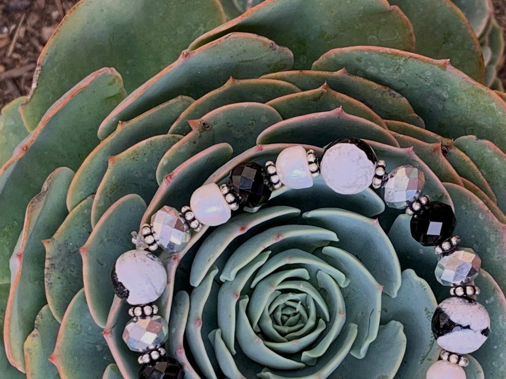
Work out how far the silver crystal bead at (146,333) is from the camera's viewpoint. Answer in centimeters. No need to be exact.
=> Roughly 17 cm.
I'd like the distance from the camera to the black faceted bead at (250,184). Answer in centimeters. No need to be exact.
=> Roughly 17 cm.
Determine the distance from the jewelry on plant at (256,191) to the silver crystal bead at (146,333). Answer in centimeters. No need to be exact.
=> Roughly 3 cm.
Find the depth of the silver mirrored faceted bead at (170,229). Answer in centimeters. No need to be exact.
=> Roughly 17 cm.
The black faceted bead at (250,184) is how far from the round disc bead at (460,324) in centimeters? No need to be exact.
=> Roughly 4 cm.
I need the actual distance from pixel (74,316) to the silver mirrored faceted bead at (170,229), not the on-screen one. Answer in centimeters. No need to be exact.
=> Roughly 2 cm.
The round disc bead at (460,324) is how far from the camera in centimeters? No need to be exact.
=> Roughly 17 cm.
